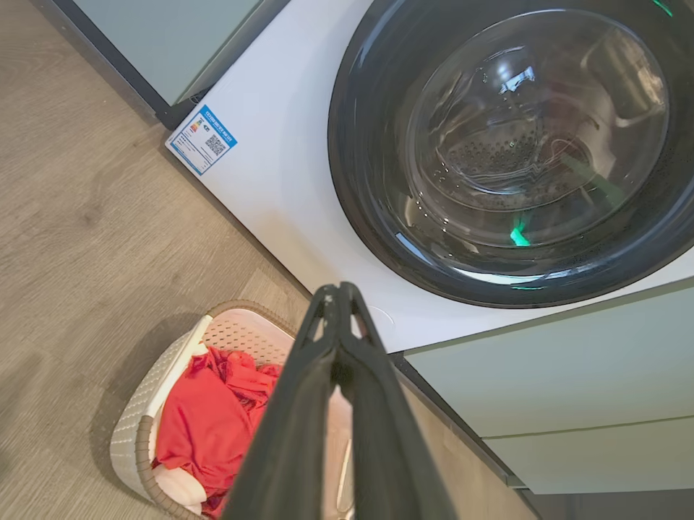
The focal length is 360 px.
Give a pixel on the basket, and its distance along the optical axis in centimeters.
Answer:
(135, 434), 31.1 centimeters

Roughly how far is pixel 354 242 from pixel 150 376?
347 millimetres

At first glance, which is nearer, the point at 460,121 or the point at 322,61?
the point at 322,61

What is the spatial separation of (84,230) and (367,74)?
1.359 feet

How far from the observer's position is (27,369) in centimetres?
37.2

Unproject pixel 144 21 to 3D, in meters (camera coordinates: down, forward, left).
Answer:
(-0.319, 0.454, 0.270)

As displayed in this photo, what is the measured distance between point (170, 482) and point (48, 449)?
131 mm

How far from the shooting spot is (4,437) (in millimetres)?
340

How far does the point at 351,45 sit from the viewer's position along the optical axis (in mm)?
382

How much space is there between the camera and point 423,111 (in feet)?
1.460

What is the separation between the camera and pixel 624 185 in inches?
17.29

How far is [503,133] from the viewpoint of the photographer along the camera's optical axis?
0.456 metres

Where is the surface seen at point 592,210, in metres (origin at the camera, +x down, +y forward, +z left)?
(-0.066, 0.469, -0.329)

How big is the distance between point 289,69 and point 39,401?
1.545 ft

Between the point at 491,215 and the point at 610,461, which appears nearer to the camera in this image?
the point at 491,215

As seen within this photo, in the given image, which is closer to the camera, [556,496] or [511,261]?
[511,261]

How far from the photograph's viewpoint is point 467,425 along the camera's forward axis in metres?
0.971

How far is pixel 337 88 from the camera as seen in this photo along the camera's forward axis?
1.352 feet
